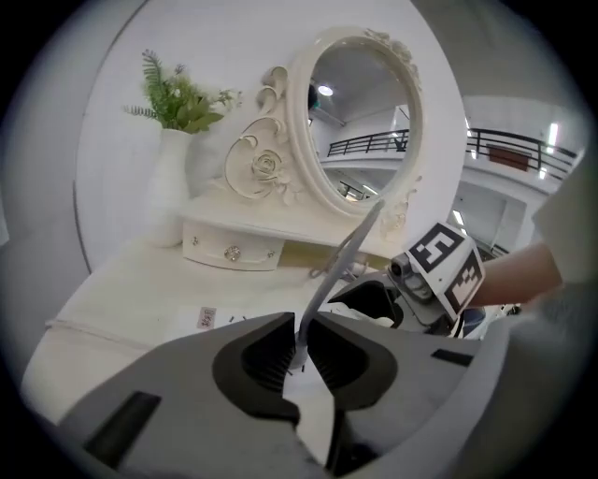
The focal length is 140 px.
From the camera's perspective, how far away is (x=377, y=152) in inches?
156.12

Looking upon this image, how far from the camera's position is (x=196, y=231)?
0.19 m

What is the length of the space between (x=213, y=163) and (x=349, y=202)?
369 millimetres

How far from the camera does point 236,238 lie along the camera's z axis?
21.0 centimetres

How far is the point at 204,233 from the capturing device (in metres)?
0.19

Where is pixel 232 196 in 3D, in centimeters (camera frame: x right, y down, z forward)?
(-14.9, -9.4, 28.4)

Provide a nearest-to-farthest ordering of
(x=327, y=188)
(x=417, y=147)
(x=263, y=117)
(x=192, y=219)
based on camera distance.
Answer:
1. (x=192, y=219)
2. (x=263, y=117)
3. (x=327, y=188)
4. (x=417, y=147)

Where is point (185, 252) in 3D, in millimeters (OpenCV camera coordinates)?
(-193, 21, 199)

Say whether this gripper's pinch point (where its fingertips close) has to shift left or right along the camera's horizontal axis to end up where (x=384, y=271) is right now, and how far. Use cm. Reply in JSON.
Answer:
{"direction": "right", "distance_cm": 12.1}

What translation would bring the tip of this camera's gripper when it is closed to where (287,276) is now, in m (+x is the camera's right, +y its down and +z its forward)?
(-0.034, 0.020, 0.165)

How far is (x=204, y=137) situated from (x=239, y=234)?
0.795 ft

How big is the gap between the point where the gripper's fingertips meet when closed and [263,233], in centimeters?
13.3

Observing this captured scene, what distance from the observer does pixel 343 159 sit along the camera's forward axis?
17.479 feet

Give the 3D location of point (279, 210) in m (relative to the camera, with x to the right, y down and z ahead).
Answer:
(-0.050, -0.071, 0.338)

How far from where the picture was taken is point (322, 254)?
36.8 centimetres

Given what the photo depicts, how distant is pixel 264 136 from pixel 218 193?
159 millimetres

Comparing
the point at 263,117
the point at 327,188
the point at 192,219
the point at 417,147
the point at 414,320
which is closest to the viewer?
the point at 414,320

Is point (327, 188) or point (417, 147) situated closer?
point (327, 188)

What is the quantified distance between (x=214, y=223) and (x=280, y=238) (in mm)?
111

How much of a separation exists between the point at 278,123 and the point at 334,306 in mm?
365

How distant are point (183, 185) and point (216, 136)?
14.0cm

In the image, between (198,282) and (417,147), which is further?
(417,147)

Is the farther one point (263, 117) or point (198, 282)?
point (263, 117)

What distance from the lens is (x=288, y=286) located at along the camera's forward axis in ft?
0.81

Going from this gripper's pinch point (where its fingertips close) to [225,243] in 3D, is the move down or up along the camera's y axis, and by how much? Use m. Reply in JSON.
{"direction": "up", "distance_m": 0.047}

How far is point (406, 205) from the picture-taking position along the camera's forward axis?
1.594 feet

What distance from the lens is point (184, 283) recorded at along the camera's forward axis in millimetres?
164
